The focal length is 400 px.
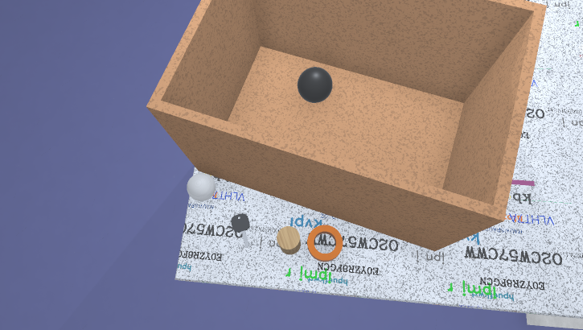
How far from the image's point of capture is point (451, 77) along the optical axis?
24.18 inches

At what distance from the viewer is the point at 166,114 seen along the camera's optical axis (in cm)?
44.0

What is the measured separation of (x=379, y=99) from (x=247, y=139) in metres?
0.324

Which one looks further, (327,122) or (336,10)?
(327,122)

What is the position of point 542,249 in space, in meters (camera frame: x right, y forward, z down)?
(0.360, 0.585, 0.122)

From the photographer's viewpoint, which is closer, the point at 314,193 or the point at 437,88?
the point at 314,193

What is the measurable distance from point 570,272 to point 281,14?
55.8 cm

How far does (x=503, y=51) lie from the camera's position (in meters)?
0.528

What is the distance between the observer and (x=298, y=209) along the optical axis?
0.618 m

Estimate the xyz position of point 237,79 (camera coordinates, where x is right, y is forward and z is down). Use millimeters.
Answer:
(-87, 653, -138)

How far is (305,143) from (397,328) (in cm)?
89.0

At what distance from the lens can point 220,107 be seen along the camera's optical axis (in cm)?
62.0

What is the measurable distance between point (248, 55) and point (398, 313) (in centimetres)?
99.4

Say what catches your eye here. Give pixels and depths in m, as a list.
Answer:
- ball [314,84]: 0.625 m
- key [241,226]: 0.610 m
- cylinder [289,240]: 0.544 m

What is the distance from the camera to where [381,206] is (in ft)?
1.561

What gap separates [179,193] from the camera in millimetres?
1452

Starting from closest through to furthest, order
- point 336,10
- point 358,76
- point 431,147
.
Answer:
point 336,10 → point 431,147 → point 358,76

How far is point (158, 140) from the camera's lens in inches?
60.02
